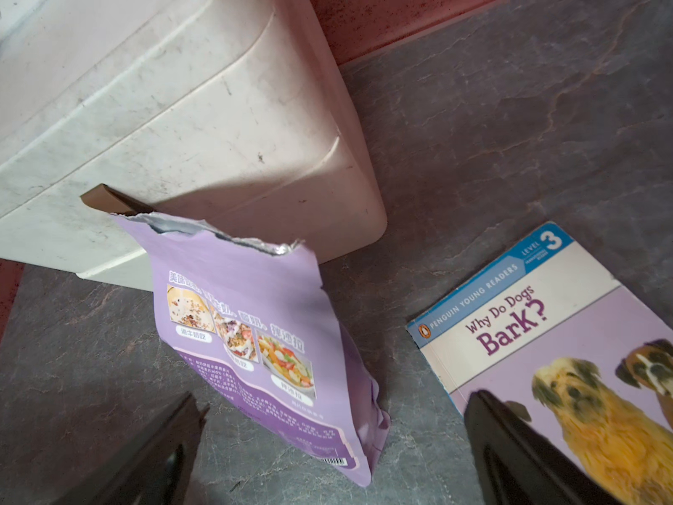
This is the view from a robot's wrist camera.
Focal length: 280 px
**Question:** When you look at this picture and think about how far things are from the camera, which would you say is nearer, the spot at pixel [264, 258] or the spot at pixel [379, 112]? Reply in plain English.
**Answer:** The spot at pixel [264, 258] is in front.

**Question:** Depth check: is the spot at pixel [147, 343] in front of the spot at pixel [230, 407] from the camera's point of view? Return a boolean.
**Answer:** False

**Question:** How far away does the spot at pixel [393, 230] sit from the point where this was shot? Reply in plain English.
**Answer:** It's about 31.6 centimetres away.

**Question:** How much farther from the viewer is the spot at pixel [184, 314] than the spot at pixel [220, 72]? Reply in plain English.
**Answer:** Close to 8.4 centimetres.

**Question:** Next, the distance between the spot at pixel [230, 407] and the spot at pixel [220, 72]. Reply in plain English.
**Answer:** The distance is about 32.8 centimetres.

**Question:** What is the Euclidean distance between the spot at pixel [184, 314] and the spot at pixel [147, 343]? Reply in plain English.
**Answer:** My estimate is 27.3 centimetres.

